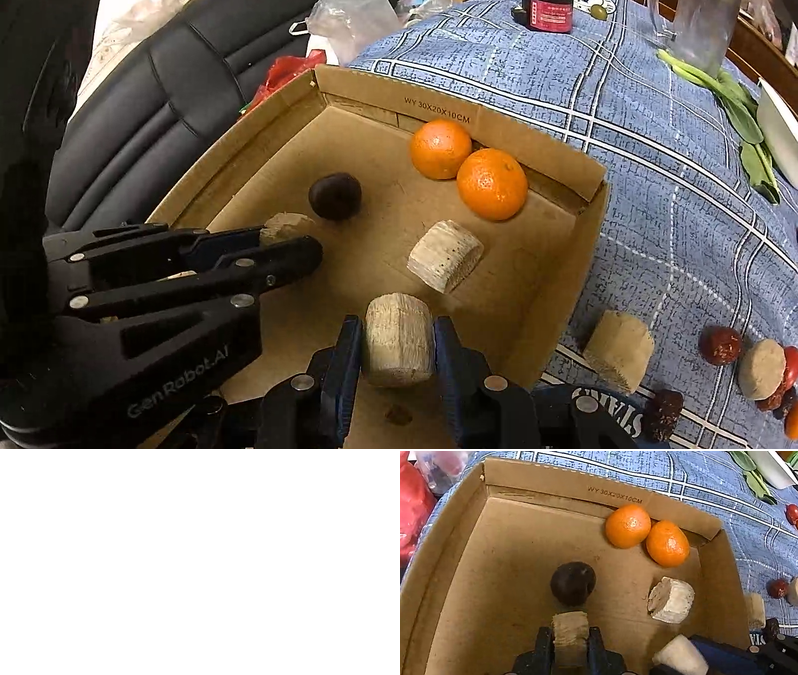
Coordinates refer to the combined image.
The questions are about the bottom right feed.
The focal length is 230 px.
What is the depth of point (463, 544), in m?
0.15
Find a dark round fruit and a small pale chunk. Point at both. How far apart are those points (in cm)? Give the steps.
Dark round fruit: pixel (573, 583), depth ≈ 12.8 cm
Small pale chunk: pixel (569, 638), depth ≈ 10.6 cm
Gap in the image plane ≈ 2.5 cm
Depth gap = 12.8 - 10.6 = 2.2 cm
Distance = sqrt(gap in the image plane^2 + depth gap^2) = sqrt(2.5^2 + 2.2^2) = 3.3 cm
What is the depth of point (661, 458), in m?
0.21
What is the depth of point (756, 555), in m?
0.20
